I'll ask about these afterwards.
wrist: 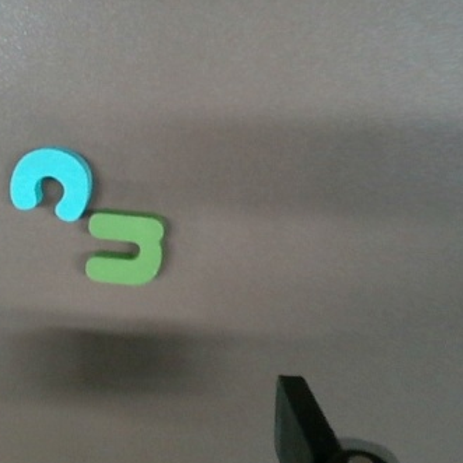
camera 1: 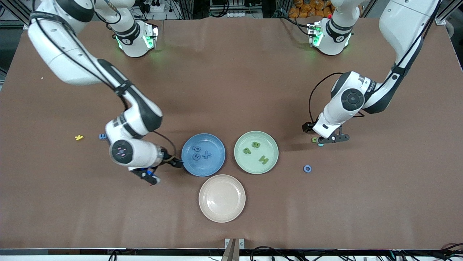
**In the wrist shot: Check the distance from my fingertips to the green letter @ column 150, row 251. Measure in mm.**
48 mm.

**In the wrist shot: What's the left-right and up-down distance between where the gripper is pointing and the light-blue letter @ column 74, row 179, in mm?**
17 mm to the left; 67 mm up.

